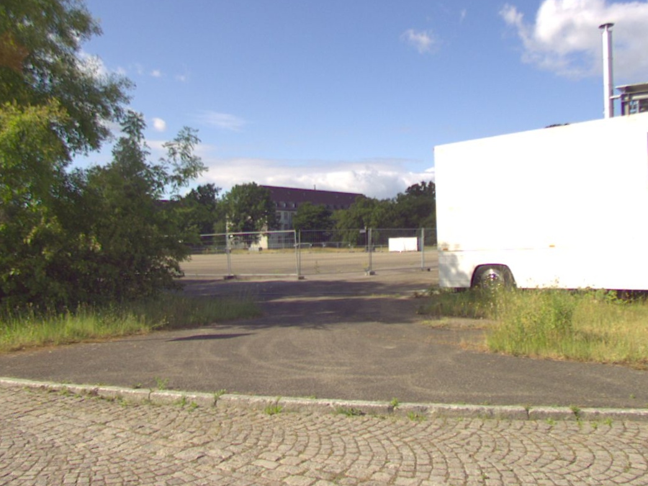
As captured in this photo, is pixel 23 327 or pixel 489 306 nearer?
pixel 23 327

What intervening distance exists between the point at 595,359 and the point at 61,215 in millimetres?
10313

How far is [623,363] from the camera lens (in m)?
7.27

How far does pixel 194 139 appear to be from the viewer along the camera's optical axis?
44.2ft

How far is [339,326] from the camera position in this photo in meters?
11.3

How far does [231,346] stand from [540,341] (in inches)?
168

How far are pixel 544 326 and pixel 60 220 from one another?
957 centimetres

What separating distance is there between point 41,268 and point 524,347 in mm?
7992

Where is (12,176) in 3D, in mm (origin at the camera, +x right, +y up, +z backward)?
(-5900, 1223, -11427)

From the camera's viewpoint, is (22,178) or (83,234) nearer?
(22,178)

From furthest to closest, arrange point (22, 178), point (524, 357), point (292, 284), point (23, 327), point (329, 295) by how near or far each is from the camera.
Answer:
point (292, 284), point (329, 295), point (22, 178), point (23, 327), point (524, 357)

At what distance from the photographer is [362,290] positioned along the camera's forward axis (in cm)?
2039

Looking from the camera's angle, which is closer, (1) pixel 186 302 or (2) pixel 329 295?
(1) pixel 186 302

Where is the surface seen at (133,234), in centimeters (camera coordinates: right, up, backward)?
(-369, 15, -1181)

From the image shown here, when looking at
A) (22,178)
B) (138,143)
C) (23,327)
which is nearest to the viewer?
(23,327)

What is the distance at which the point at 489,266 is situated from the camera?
1404 cm

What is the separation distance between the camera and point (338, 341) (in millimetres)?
9569

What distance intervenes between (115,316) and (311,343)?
393 cm

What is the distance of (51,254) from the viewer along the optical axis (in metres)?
10.4

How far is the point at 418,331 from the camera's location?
10475 millimetres

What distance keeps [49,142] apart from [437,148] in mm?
8572

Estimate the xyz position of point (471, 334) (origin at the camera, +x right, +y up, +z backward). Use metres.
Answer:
(2.33, -1.42, -9.99)

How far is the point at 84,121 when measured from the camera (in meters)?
11.8
